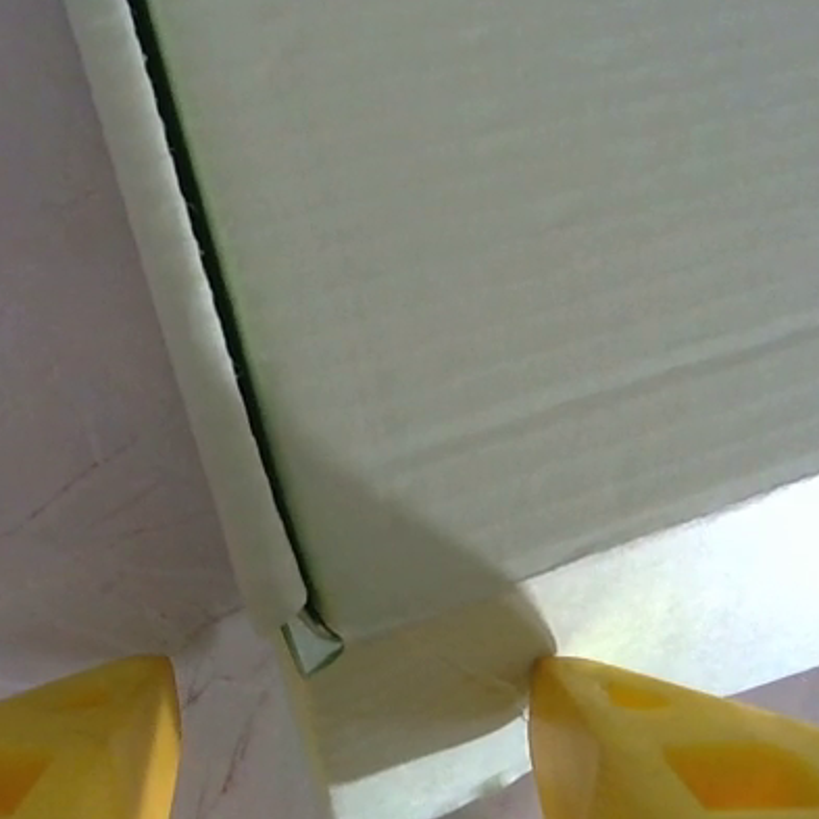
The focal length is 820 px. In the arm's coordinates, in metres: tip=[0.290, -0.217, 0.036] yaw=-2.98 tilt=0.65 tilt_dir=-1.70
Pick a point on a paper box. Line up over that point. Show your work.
Paper box: at (574, 221)
Spot straight below the gripper: (353, 702)
Error right in the image: about 0.017 m
Error up in the image: about 0.049 m
Image right, in the arm's axes = (cos(yaw), sin(yaw)) = (cos(-2.98), sin(-2.98)) = (-0.987, -0.161)
Image up, in the arm's axes = (-sin(yaw), cos(yaw)) = (0.161, -0.987)
Move = error right * image right + error up * image up = 0.017 * (-0.987, -0.161) + 0.049 * (0.161, -0.987) = (-0.009, -0.051) m
Target = tip + move = (0.290, -0.217) + (-0.009, -0.051) = (0.281, -0.268) m
Length of the move = sqrt((-0.009)^2 + (-0.051)^2) = 0.052 m
Lined up before the move (within 0.02 m)? 0.052 >= 0.02, so no
